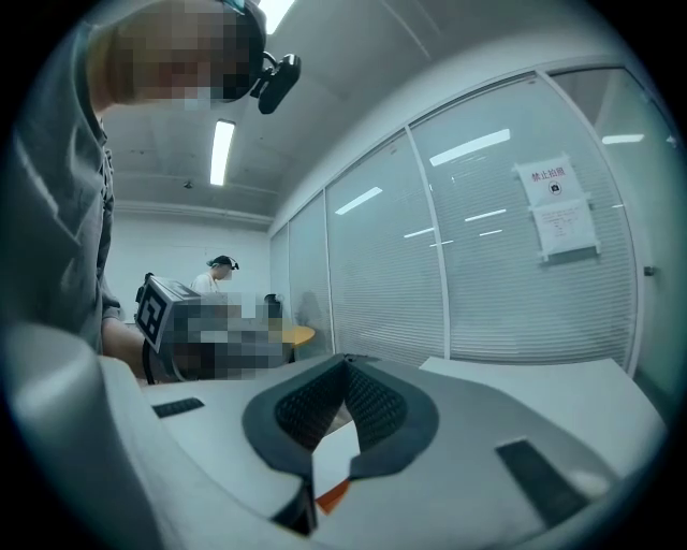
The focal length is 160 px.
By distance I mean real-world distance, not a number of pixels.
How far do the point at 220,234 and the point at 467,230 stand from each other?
406.2cm

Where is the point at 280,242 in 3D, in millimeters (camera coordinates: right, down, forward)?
(-1180, -588, 2895)

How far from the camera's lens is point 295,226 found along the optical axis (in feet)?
7.83

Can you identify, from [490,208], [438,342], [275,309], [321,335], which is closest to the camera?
[490,208]

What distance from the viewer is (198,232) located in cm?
271.8

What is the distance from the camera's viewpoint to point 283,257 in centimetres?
273.8

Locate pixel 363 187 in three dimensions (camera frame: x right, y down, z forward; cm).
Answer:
(17.1, -76.2, 133.3)

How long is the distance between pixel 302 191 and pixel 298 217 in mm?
387

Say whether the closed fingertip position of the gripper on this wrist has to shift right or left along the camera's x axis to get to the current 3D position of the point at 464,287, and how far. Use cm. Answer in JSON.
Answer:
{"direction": "right", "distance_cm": 66.0}

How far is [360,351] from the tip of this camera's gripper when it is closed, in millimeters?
1407

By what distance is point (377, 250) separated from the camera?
1.23m

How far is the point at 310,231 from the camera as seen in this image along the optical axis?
2.02 metres

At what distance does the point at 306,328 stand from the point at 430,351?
1.48 meters

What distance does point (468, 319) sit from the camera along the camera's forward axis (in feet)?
2.42

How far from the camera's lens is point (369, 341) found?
1.27m

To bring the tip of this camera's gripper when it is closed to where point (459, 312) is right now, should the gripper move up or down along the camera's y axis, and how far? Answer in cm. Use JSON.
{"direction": "down", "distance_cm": 15.9}

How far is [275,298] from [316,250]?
1.62 m

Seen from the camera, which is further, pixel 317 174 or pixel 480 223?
pixel 317 174

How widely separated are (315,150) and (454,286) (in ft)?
7.85

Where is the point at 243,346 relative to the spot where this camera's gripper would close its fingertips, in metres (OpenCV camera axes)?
(-0.090, 0.017, 0.029)

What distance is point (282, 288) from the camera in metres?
2.78

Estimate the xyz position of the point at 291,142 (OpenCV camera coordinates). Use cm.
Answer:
(-87.7, -219.8, 221.7)

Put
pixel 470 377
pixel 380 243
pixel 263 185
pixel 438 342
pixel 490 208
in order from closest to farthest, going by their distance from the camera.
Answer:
pixel 470 377
pixel 490 208
pixel 438 342
pixel 380 243
pixel 263 185

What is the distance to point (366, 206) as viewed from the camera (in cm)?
130.8

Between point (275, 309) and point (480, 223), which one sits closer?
point (480, 223)

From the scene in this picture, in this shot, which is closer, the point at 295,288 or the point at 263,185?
the point at 295,288

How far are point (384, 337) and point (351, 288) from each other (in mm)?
511
